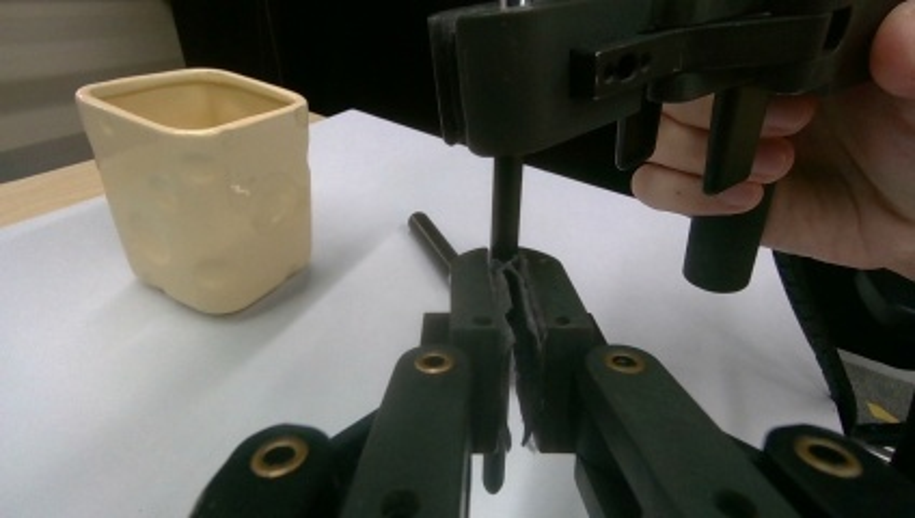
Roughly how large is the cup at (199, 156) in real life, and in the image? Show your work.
Physical span: about 13.4 cm
Opposite edges: (187, 70), (223, 312)
Span in pixels = sqrt((223 - 187)^2 + (312 - 70)^2) = 245 px
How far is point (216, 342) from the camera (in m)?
0.244
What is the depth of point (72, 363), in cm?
22.0
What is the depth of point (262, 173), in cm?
22.9
